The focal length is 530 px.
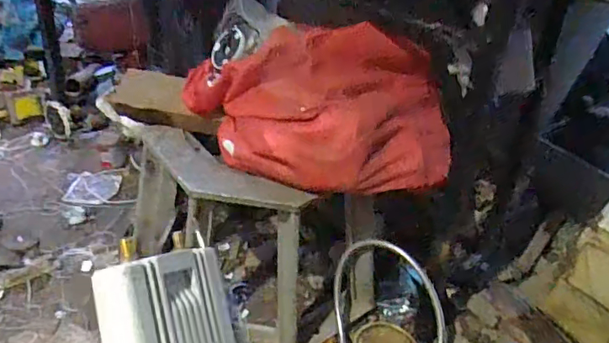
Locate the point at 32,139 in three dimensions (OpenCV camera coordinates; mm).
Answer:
(-742, -86, 1432)

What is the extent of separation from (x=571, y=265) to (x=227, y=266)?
2.178ft

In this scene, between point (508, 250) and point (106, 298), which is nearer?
point (106, 298)

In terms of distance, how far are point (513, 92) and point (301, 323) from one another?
1.959 ft

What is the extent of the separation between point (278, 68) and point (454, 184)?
0.500 metres

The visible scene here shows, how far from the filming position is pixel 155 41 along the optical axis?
1427 millimetres

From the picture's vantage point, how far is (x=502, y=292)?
1.052 metres

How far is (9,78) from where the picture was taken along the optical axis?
157.0 centimetres

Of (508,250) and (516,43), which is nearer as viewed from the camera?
(516,43)

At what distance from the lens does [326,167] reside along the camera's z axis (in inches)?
29.61

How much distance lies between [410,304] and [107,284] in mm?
819

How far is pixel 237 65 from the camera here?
2.647 feet

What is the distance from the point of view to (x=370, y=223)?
92.4cm

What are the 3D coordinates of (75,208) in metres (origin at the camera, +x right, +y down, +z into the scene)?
(-0.534, 0.087, 1.224)

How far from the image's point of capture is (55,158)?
4.433 feet

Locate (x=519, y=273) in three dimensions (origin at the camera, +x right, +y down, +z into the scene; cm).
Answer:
(45.8, 21.8, 111.9)

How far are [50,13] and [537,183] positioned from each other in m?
1.284

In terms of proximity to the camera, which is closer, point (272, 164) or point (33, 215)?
point (272, 164)

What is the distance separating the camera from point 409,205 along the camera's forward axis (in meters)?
1.081

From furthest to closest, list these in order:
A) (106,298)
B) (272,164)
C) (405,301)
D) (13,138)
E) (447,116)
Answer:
1. (13,138)
2. (405,301)
3. (447,116)
4. (272,164)
5. (106,298)

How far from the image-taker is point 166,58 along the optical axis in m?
1.447

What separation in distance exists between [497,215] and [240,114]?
64.2cm

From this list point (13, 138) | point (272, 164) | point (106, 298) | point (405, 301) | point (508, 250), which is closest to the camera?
point (106, 298)
